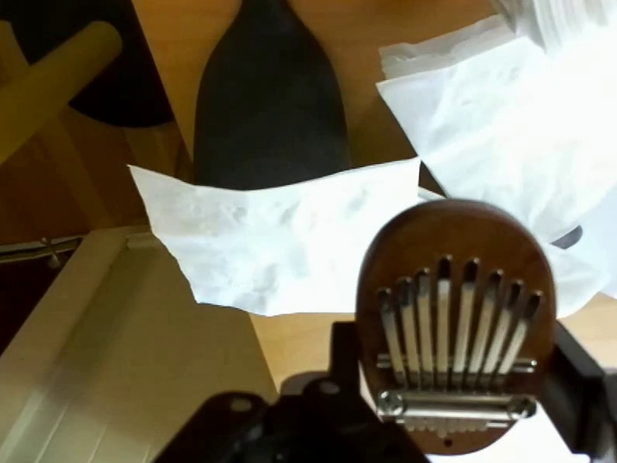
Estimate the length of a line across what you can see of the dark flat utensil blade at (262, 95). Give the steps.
Physical size ≈ 8.0 cm
Edge pixels: (197, 95), (341, 95)
Size in the image = 341 − 197 = 144 px
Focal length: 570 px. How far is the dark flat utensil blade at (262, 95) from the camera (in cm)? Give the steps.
Depth = focal length × physical size / size in the image = 570 × 8.0 / 144 = 31.7 cm
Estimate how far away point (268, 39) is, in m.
0.307
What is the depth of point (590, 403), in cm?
13.1
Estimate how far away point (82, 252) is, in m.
1.152
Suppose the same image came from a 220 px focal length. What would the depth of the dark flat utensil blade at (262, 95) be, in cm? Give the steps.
Depth = focal length × physical size / size in the image = 220 × 8.0 / 144 = 12.2 cm
